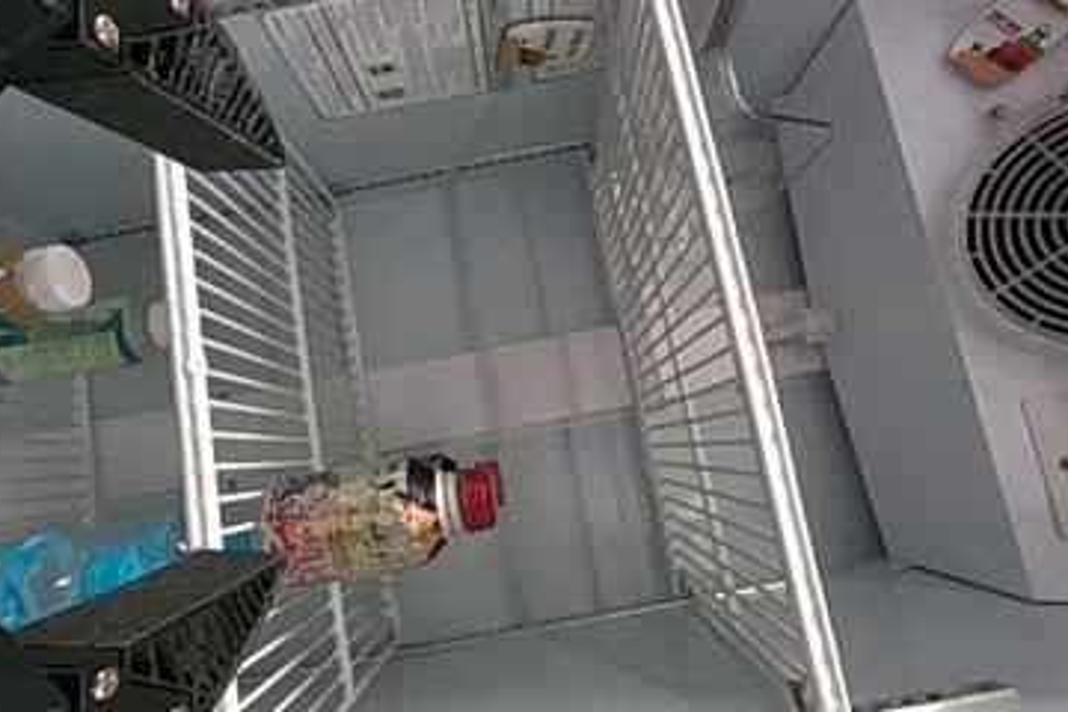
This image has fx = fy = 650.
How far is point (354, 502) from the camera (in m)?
0.361
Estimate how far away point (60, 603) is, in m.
0.358
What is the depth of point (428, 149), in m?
0.629
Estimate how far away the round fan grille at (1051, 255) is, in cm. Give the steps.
Real span ≈ 14.6 cm
Edges: (1051, 114), (1051, 336)
Span in the image = 336 - 114 = 222 px
Depth = focal length × real span / span in the image = 650 × 14.6 / 222 = 42.7 cm
